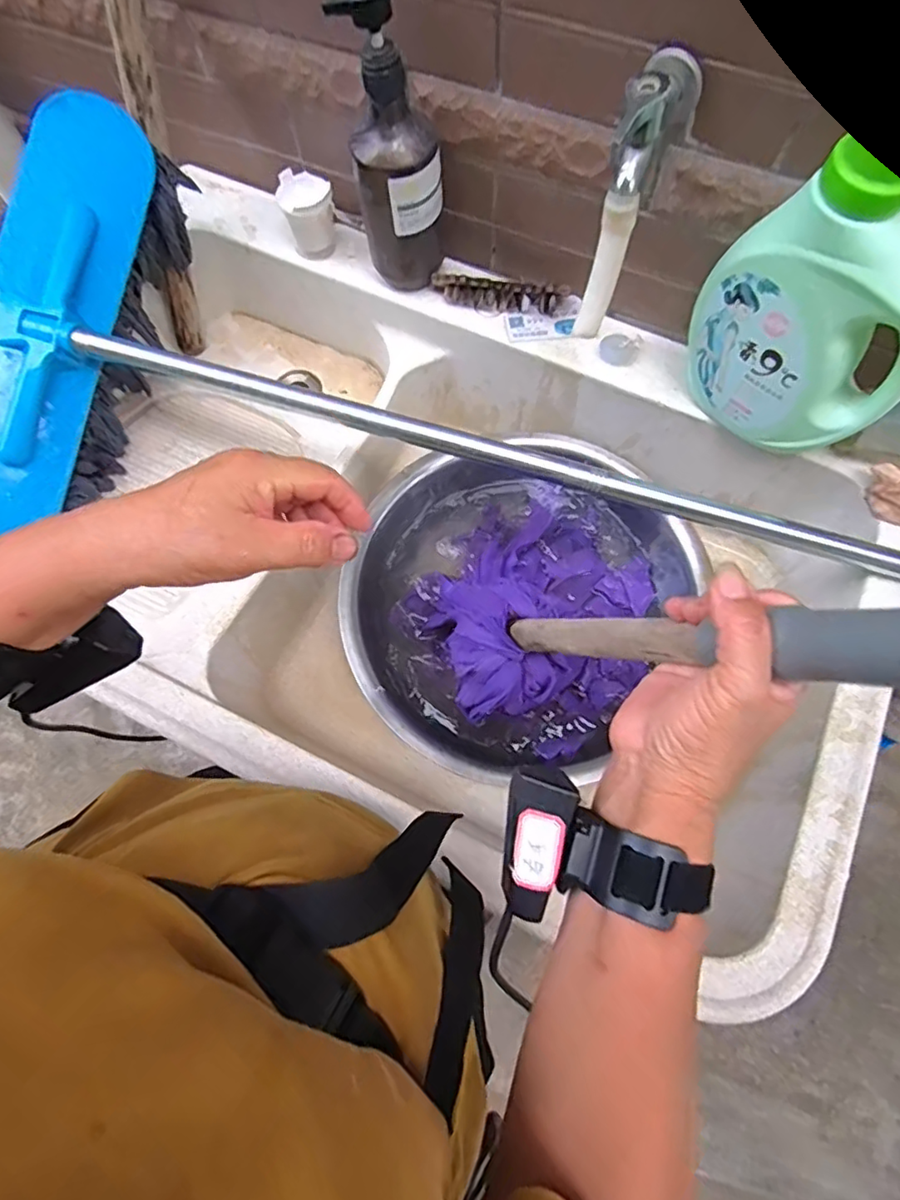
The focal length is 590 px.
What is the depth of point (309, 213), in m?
0.64
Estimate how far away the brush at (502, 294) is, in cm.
65.8
